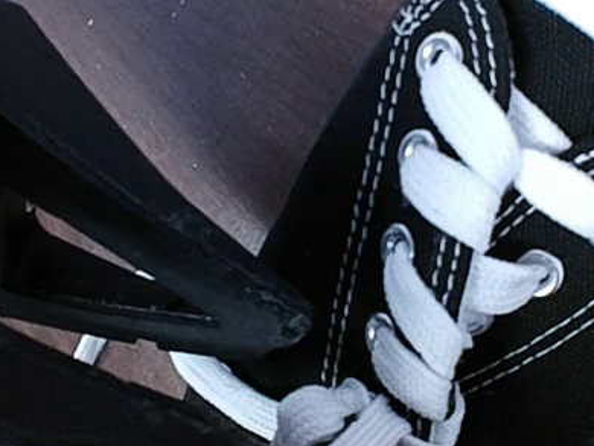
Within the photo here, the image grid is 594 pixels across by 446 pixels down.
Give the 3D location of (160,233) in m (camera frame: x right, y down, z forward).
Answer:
(-0.021, 0.002, 0.077)

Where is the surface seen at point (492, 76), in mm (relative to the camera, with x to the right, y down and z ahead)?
(30, -22, 73)

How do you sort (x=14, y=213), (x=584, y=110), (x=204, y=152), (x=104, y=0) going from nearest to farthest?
(x=584, y=110) < (x=14, y=213) < (x=204, y=152) < (x=104, y=0)

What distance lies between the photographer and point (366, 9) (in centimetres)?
13.0

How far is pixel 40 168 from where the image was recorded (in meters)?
0.070

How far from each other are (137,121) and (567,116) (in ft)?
0.485

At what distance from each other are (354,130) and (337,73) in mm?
43

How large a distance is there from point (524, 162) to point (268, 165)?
8.5 centimetres

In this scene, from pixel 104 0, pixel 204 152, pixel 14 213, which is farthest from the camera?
pixel 104 0

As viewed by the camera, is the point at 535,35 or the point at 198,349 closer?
the point at 535,35

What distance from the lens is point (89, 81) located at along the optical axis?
19.7cm

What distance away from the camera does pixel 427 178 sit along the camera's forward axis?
0.262ft

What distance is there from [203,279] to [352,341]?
0.109 feet

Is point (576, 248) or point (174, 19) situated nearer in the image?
point (576, 248)

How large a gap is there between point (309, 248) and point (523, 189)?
1.78 inches

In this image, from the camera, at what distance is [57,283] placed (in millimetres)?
101

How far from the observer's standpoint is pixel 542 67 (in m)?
0.072

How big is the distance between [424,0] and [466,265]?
4.7 cm

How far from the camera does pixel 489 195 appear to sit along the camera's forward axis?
75mm

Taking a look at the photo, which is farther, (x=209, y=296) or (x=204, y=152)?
(x=204, y=152)

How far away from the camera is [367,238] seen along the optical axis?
0.096 meters

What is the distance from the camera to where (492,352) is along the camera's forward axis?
0.288ft

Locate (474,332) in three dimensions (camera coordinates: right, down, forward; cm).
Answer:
(3.1, 2.0, 8.7)
